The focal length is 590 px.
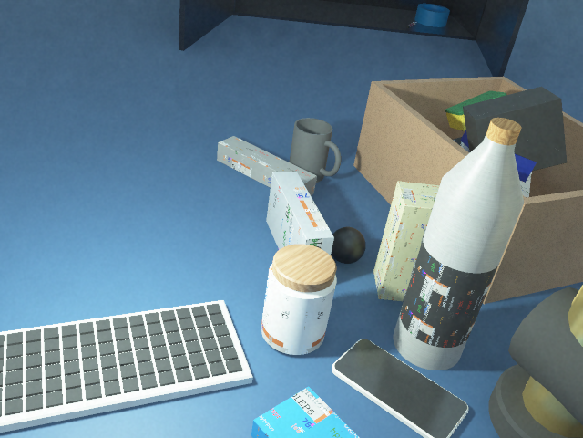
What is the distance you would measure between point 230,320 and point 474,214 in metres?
0.320

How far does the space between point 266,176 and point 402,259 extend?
33.2 cm

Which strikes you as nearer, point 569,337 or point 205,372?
point 569,337

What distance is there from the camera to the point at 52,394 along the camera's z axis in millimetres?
610

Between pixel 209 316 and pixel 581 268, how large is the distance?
1.858 feet

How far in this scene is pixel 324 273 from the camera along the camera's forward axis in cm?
67.3

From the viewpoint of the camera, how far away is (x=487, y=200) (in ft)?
1.963

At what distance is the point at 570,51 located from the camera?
2012 millimetres

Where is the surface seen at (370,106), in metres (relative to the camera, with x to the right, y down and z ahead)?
(0.140, -0.201, 1.059)

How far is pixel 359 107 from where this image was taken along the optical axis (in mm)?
1380

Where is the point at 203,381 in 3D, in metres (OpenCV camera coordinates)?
(-0.096, 0.178, 0.652)

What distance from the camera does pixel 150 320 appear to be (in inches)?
28.09

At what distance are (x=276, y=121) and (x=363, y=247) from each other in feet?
1.601

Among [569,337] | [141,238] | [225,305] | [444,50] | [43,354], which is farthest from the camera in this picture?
[444,50]

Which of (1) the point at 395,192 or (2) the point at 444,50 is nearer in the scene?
(1) the point at 395,192

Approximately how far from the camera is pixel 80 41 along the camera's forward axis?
1.498 meters

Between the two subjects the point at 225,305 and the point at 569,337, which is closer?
the point at 569,337

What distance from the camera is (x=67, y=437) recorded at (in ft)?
1.941

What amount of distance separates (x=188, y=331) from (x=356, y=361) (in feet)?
0.672

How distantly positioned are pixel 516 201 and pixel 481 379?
9.63 inches

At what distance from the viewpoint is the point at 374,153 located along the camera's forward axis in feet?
3.493

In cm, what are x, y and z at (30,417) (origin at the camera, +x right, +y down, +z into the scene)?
(-25.9, 19.6, 58.9)

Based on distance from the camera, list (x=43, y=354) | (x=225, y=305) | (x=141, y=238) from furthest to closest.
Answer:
(x=141, y=238) → (x=225, y=305) → (x=43, y=354)
